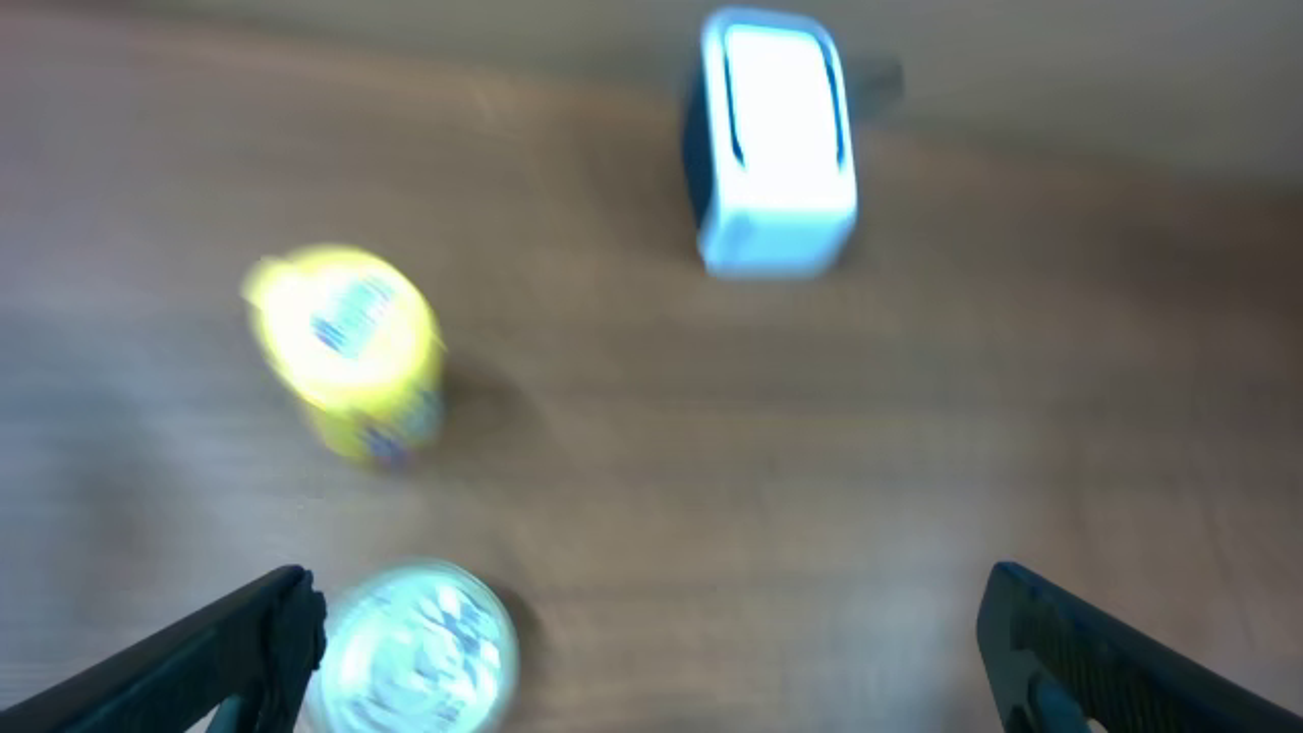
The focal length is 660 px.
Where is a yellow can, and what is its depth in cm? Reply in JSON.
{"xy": [347, 326], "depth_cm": 22.8}
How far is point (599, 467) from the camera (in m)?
0.33
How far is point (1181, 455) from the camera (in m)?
0.44
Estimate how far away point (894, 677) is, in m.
0.33
